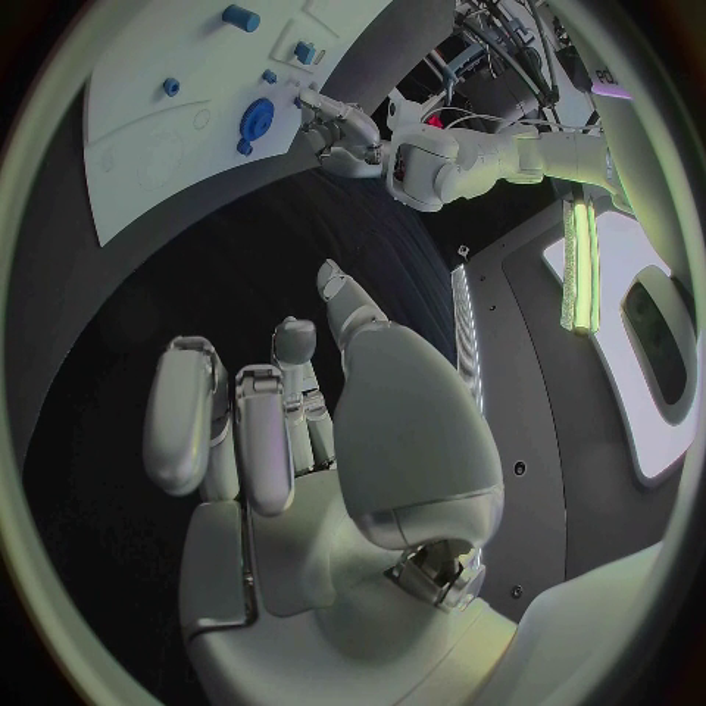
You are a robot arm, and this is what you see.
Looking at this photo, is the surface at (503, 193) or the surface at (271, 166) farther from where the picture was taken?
surface at (503, 193)

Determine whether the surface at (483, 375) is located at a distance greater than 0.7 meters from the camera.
yes

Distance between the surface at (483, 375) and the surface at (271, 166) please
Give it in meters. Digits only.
1.83

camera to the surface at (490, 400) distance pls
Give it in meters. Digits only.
1.32

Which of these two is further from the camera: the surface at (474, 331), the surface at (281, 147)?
surface at (474, 331)

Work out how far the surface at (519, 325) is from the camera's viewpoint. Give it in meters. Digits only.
1.44

